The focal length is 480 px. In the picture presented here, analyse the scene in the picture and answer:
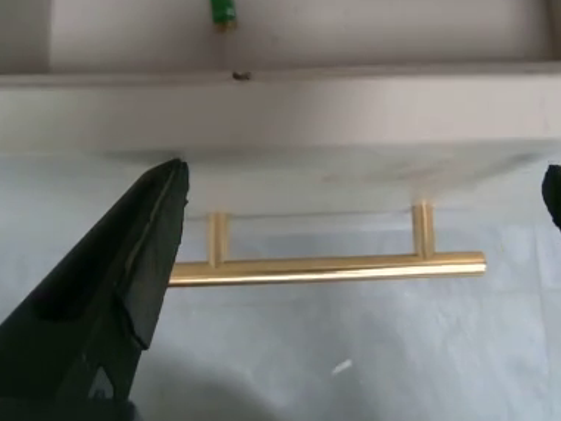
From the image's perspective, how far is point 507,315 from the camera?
60.3cm

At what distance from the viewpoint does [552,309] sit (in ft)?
1.970

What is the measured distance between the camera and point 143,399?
2.111ft

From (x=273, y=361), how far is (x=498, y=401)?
296 mm

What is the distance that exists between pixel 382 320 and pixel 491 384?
16.4 centimetres

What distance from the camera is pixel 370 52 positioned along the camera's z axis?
298 mm

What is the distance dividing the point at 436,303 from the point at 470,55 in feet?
1.305

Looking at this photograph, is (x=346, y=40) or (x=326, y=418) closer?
(x=346, y=40)

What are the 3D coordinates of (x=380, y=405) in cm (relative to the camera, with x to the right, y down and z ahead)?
(13.1, 25.1, 61.7)

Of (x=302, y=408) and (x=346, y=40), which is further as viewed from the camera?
(x=302, y=408)

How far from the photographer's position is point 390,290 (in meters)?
0.615

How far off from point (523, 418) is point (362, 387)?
0.211 m

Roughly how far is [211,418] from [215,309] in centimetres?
13.7

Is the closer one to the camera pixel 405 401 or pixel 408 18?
pixel 408 18

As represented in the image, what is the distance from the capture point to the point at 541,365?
23.41 inches

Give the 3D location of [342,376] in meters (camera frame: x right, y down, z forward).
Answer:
(0.082, 0.213, 0.623)

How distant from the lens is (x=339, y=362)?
2.047 ft

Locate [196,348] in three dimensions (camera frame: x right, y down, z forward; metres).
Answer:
(-0.106, 0.179, 0.649)

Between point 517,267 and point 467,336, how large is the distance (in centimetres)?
11.3

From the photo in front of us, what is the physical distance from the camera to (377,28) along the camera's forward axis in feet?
0.980

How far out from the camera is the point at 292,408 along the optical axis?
630 mm
